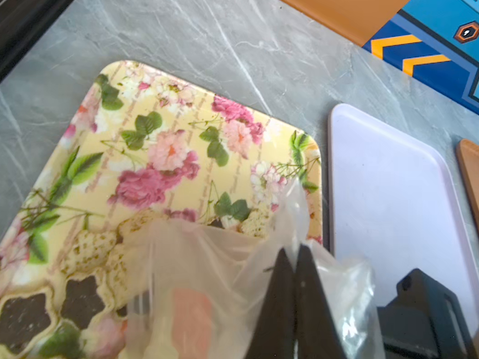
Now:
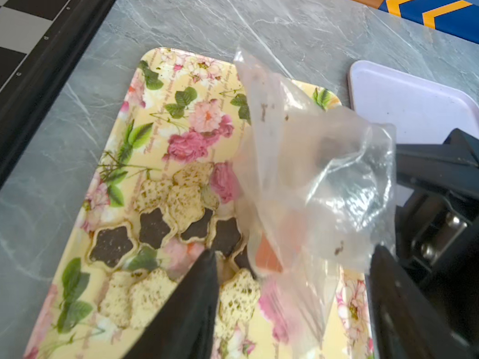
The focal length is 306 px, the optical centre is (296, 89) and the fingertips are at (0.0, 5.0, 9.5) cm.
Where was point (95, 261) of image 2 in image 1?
out of view
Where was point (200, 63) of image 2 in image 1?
[171, 86]
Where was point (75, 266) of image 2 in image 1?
out of view
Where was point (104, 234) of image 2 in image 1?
[13, 305]
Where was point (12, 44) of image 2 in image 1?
out of view
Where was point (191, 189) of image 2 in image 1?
[138, 250]
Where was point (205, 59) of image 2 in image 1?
[178, 82]
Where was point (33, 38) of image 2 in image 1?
out of view
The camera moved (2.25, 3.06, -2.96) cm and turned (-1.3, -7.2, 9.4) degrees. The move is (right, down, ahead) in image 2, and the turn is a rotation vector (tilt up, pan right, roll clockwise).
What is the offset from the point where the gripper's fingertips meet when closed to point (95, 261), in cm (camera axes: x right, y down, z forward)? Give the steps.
In image 1: out of view, so can't triangulate
Depth ≈ 19.9 cm
Right of the camera ≈ -13.1 cm
Down from the camera ≈ 10.5 cm
Offset = (right, down, depth) − fingertips = (-13.1, 10.5, 19.9) − (0.0, 5.0, 9.5) = (-13.1, 5.5, 10.4) cm
Is that point where the fingertips would close? no
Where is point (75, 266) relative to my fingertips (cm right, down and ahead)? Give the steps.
In image 1: out of view, so can't triangulate
Depth ≈ 19.3 cm
Right of the camera ≈ -13.9 cm
Down from the camera ≈ 10.4 cm
Offset = (right, down, depth) − fingertips = (-13.9, 10.4, 19.3) − (0.0, 5.0, 9.5) = (-13.9, 5.4, 9.8) cm
Is that point where the fingertips would close? no
